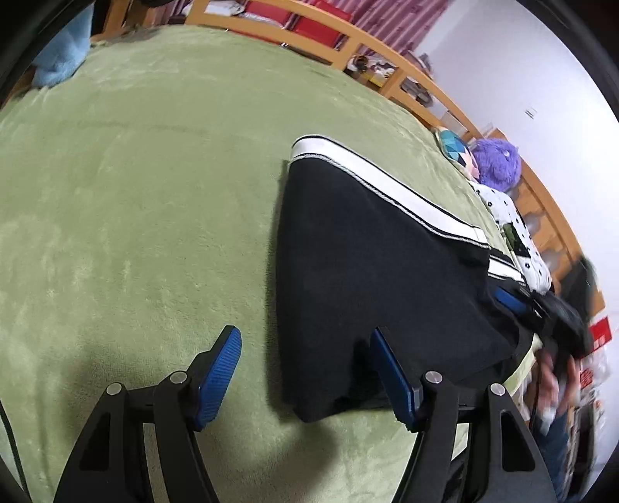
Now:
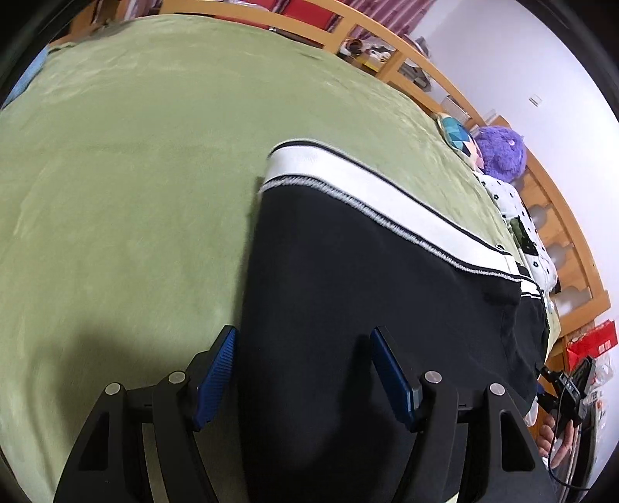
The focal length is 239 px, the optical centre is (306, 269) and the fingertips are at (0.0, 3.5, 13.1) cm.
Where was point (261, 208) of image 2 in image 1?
[288, 178]
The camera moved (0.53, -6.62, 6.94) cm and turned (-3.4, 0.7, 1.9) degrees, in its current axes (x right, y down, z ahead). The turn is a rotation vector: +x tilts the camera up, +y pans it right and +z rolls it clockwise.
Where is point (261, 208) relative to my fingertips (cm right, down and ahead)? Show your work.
In image 1: (288, 178)
Lens distortion: too large to triangulate
Depth by eye ≈ 14.4 cm
Right of the camera ≈ -2.8 cm
Down from the camera ≈ -3.8 cm
Offset = (right, down, depth) - fingertips = (-2.8, -3.8, 14.4) - (0.0, 3.5, 13.1) = (-2.8, -7.3, 1.3) cm
If I closed now, would that point be between the fingertips? no
